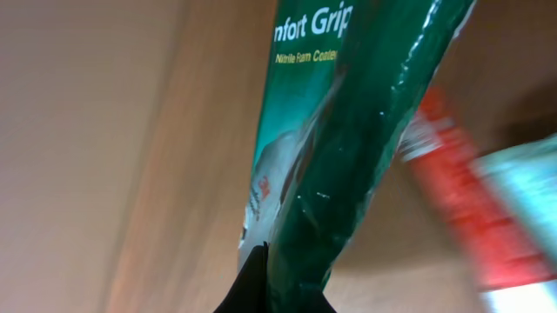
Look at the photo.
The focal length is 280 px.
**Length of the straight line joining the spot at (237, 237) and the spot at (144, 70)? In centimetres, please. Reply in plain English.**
The distance of the spot at (237, 237) from the spot at (144, 70) is about 21.7 cm.

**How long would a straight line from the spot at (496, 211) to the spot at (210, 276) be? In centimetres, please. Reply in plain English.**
Measured point to point, the spot at (496, 211) and the spot at (210, 276) are 23.8 cm apart.

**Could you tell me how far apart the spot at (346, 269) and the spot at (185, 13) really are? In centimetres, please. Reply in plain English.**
The distance from the spot at (346, 269) to the spot at (185, 13) is 33.2 cm.

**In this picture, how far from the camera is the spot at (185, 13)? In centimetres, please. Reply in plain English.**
The camera sees the spot at (185, 13) at a depth of 34.2 cm.

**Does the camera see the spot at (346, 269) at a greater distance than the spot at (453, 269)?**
yes

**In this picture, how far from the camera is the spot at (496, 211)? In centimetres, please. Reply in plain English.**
The spot at (496, 211) is at a depth of 15.8 cm.

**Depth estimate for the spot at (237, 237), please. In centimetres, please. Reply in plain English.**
The estimated depth of the spot at (237, 237) from the camera is 26.3 cm.

